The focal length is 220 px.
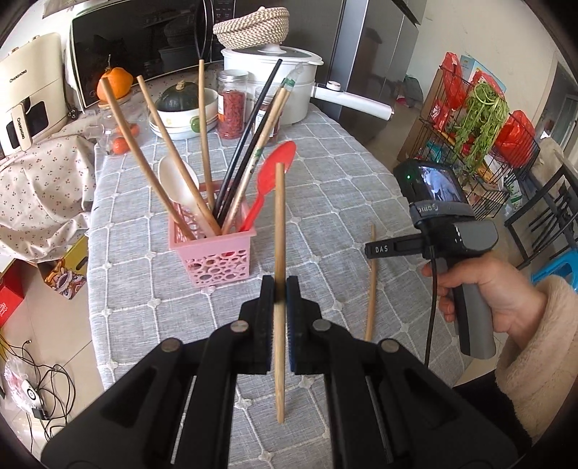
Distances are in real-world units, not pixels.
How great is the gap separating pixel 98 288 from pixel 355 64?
0.757m

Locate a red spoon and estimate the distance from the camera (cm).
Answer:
(269, 177), 14.8 cm

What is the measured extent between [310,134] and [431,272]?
16.24 inches

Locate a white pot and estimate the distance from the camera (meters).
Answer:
(299, 101), 0.446 meters

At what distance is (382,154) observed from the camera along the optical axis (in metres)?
1.069

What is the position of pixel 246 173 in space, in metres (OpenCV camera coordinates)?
(-0.031, -0.050, 0.202)

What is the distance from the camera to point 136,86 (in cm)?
38.5

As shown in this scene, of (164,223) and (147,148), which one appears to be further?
(147,148)

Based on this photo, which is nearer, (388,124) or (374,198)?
(374,198)

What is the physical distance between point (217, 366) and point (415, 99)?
2.824 metres

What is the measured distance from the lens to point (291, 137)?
18.25 inches

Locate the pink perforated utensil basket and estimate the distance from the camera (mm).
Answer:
(213, 256), 203 mm

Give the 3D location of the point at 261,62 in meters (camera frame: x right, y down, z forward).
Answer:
(-0.034, -0.317, 0.343)

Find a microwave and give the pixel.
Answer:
[141,43]

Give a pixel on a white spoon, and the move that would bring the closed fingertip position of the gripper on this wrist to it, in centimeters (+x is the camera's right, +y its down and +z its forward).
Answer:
(177,182), offset (-9.2, -7.5, 5.5)

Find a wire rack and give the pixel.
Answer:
(489, 202)

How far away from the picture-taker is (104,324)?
0.627ft

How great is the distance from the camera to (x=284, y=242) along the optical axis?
0.466ft

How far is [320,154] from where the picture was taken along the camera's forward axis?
0.440m

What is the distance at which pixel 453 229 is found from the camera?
0.134 metres

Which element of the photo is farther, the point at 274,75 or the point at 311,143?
the point at 311,143

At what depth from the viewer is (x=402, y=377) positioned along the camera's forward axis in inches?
1.87

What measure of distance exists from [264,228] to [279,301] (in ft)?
0.649
